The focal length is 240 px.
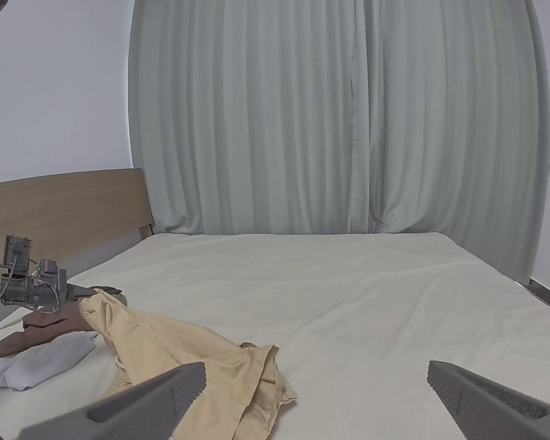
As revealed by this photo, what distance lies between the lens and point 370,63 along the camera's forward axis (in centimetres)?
116.0

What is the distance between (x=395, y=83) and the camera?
1170 millimetres

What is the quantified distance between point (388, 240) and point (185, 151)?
4.518ft

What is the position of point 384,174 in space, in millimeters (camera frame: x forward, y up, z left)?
(1329, 285, -648)

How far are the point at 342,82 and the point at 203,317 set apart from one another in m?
1.369

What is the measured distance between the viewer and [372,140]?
49.52 inches

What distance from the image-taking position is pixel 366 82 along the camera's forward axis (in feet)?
3.886

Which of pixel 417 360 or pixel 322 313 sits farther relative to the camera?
pixel 322 313

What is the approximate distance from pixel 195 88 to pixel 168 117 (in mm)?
257

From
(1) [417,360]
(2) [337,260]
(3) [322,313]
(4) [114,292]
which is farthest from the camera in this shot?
(2) [337,260]

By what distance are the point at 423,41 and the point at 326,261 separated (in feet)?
4.603

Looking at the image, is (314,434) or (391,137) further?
(391,137)

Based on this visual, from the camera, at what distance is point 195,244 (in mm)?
1373

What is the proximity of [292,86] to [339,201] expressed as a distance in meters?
0.736

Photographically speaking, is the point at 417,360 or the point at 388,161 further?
the point at 388,161

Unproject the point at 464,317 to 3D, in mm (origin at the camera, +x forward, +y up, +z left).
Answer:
(476, -255, -499)

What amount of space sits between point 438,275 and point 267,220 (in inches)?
41.35

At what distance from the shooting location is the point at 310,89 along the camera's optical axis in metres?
1.301

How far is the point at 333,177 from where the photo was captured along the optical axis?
140.9 cm

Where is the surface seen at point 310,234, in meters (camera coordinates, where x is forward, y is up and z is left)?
(1.488, -0.088, -0.222)

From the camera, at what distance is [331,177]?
1408 mm

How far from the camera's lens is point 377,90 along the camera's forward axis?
1.188m

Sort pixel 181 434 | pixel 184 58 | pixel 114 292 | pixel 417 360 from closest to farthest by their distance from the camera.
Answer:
1. pixel 181 434
2. pixel 417 360
3. pixel 114 292
4. pixel 184 58
